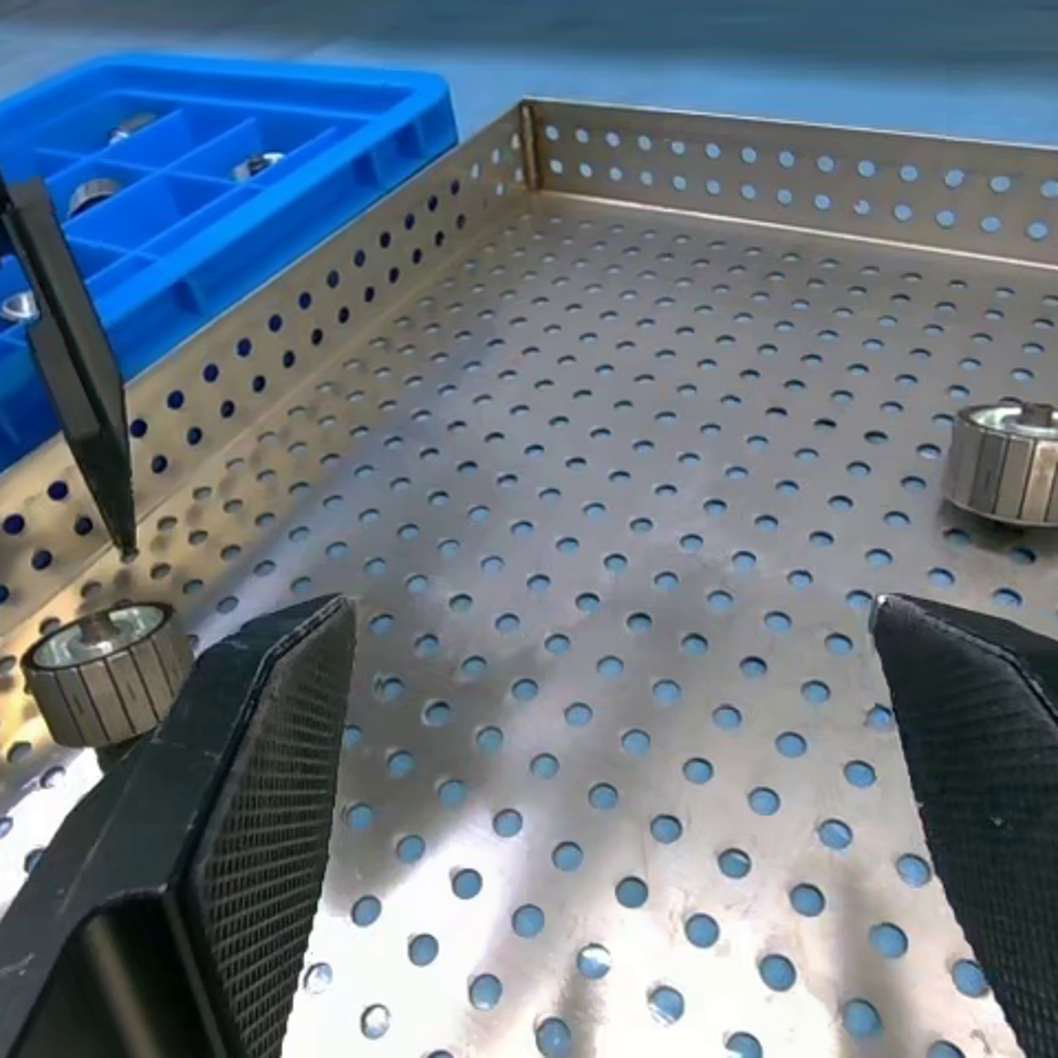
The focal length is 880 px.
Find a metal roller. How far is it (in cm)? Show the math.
Location: (1030, 463)
Edges: (1017, 522), (1041, 403)
Size in pixels = sqrt((1041 - 1017)^2 + (522 - 403)^2) = 121 px
Physical size ≈ 3.0 cm
Depth = focal length * physical size / size in pixels = 880 * 3.0 / 121 = 21.8 cm
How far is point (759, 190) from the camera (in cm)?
34.7
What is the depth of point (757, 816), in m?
0.185
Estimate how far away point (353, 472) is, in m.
0.284
